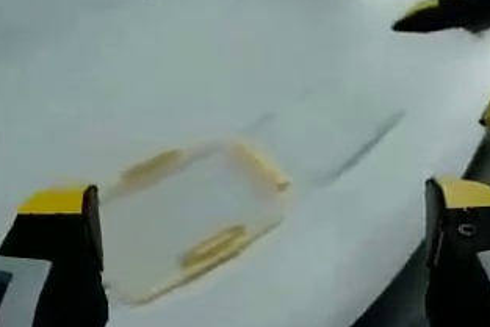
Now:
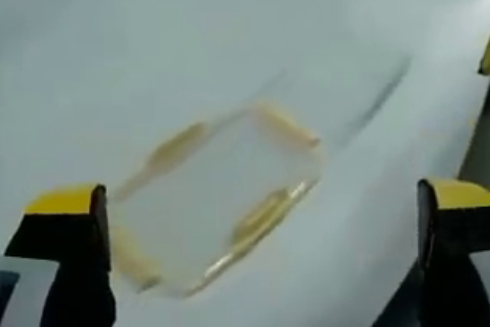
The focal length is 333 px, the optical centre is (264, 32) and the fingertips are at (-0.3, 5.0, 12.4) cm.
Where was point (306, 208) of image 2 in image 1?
[264, 245]
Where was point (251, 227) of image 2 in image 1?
[202, 256]
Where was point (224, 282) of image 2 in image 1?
[172, 299]
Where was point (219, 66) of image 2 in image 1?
[209, 99]
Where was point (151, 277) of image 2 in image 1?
[107, 281]
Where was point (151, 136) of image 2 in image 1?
[132, 154]
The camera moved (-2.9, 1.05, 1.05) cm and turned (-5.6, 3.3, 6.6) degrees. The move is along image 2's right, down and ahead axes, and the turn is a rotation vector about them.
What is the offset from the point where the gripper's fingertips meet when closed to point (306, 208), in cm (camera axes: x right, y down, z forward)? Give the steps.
Match in image 1: (264, 245)
Lens distortion: significant, but it mostly cancels in the depth
Corrected for the turn = (264, 245) rotated by (5.6, -3.3, -6.6) degrees = (267, 201)
Disparity in x = 267 - 306 = -39 px
Pixels from centre = 267 - 264 = 3 px
Depth = (focal length · move right - pixels from centre · move ahead) / disparity = (333 · (-2.9) - 3 · 1.05) / (-39) = (-965.7 - 3.15) / (-39) = -968.85 / (-39) = 24.8 cm
Right of the camera ≈ 3.5 cm
Down from the camera ≈ 14.7 cm
Offset = (right, down, depth) - fingertips = (3.5, 14.7, 24.8) - (-0.3, 5.0, 12.4) = (3.8, 9.7, 12.4) cm
Would the fingertips close on that exact spot? no
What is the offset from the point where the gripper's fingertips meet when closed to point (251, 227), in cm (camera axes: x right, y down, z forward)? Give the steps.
Match in image 1: (202, 256)
Lens distortion: too large to triangulate
Depth by eye ≈ 21.7 cm
Right of the camera ≈ -0.9 cm
Down from the camera ≈ 14.5 cm
Offset = (right, down, depth) - fingertips = (-0.9, 14.5, 21.7) - (-0.3, 5.0, 12.4) = (-0.6, 9.5, 9.3) cm
Would the fingertips close on that exact spot? no
